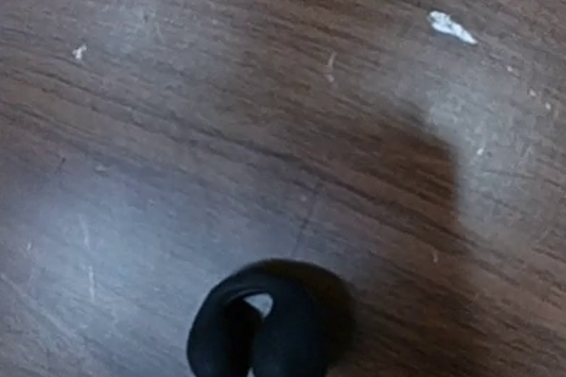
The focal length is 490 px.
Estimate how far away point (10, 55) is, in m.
0.10
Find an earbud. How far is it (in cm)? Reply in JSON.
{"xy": [282, 344], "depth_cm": 8.4}
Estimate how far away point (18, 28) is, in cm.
9.4
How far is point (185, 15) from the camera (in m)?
0.09
